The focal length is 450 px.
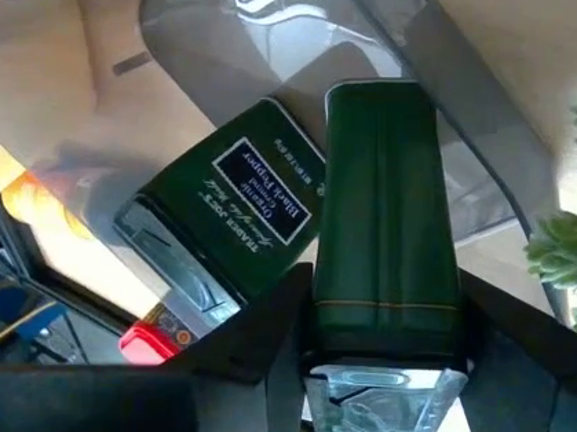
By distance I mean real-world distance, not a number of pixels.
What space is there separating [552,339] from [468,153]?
0.382ft

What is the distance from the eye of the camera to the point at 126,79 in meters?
0.240

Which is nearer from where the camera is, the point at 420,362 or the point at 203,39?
the point at 420,362

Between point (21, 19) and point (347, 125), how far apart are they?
14.0cm

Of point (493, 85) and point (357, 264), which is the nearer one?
point (357, 264)

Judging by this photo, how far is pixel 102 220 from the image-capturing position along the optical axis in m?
0.179

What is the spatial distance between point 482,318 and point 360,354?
0.023m

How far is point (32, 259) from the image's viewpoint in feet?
1.533

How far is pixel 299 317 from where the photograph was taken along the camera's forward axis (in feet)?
0.265

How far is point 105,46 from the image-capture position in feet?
0.749

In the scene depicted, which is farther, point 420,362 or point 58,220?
point 58,220

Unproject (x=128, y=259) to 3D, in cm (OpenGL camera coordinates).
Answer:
(-6.3, -1.7, -18.2)

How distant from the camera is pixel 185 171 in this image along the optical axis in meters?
0.158

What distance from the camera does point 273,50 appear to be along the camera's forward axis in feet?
0.616

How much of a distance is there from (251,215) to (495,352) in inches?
4.27

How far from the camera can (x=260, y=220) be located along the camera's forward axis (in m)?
0.168

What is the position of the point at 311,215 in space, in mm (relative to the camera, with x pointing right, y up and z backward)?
(10, 0, -183)
